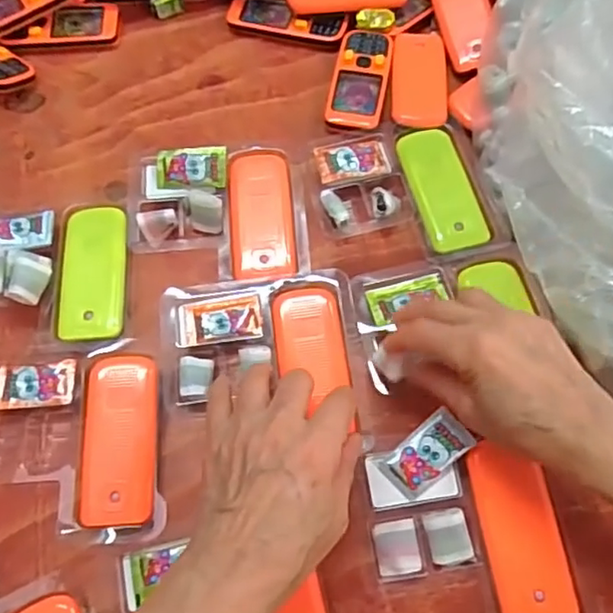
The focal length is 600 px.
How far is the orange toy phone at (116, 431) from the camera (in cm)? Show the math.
Edges: (122, 354), (115, 528)
Real span across the view ≈ 11.0 cm
Span in the image = √((122 − 115)² + (528 − 354)²) = 174 px
Distance = focal length × real span / span in the image = 600 × 11.0 / 174 = 37.9 cm
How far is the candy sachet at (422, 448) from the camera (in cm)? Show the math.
Edges: (393, 484), (462, 424)
Real span across the view ≈ 5.6 cm
Span in the image = √((462 − 393)² + (484 − 424)²) = 91 px
Distance = focal length × real span / span in the image = 600 × 5.6 / 91 = 36.9 cm
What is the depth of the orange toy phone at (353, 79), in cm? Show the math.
Edges: (370, 31), (350, 128)
Real span across the view ≈ 8.3 cm
Span in the image = √((370 − 350)² + (128 − 31)²) = 99 px
Distance = focal length × real span / span in the image = 600 × 8.3 / 99 = 50.3 cm
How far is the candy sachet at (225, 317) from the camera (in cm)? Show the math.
Edges: (177, 326), (261, 315)
Real span across the view ≈ 5.7 cm
Span in the image = √((261 − 177)² + (326 − 315)²) = 85 px
Distance = focal length × real span / span in the image = 600 × 5.7 / 85 = 40.2 cm
